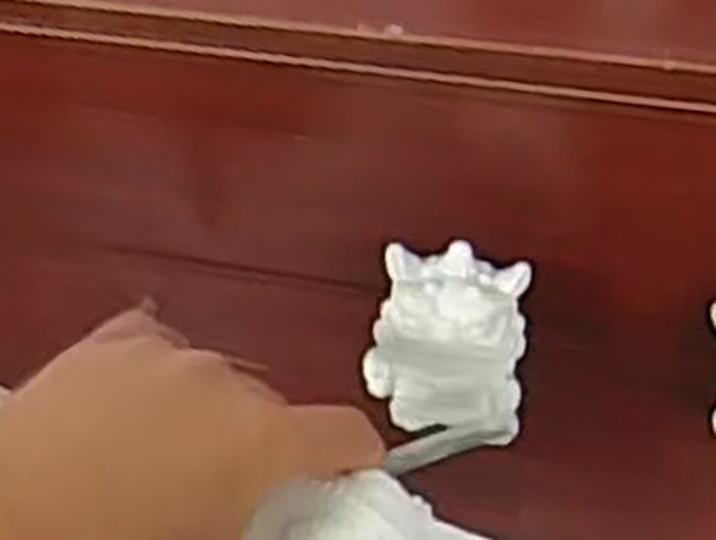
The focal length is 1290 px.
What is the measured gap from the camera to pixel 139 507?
41.4cm

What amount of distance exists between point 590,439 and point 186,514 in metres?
0.294

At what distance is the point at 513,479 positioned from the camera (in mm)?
678

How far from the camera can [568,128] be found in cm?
67.8

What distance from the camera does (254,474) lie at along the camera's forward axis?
44.3 centimetres

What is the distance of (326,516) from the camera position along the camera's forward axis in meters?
0.470

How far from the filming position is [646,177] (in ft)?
2.153

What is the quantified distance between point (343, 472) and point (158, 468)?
0.083 meters

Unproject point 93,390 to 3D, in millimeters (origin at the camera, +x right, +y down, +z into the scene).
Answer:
(-83, 38, 424)

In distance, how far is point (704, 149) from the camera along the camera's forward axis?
63.9 centimetres

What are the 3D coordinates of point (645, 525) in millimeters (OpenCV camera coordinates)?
(144, 127, 640)

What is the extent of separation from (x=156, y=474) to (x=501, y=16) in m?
0.403

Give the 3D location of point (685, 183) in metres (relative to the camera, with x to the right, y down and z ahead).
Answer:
(0.167, -0.044, 0.645)

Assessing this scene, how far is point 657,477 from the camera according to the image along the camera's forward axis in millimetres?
641

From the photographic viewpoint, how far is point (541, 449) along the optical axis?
0.674 m

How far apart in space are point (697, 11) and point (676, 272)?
14.3 cm

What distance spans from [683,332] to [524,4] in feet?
0.686
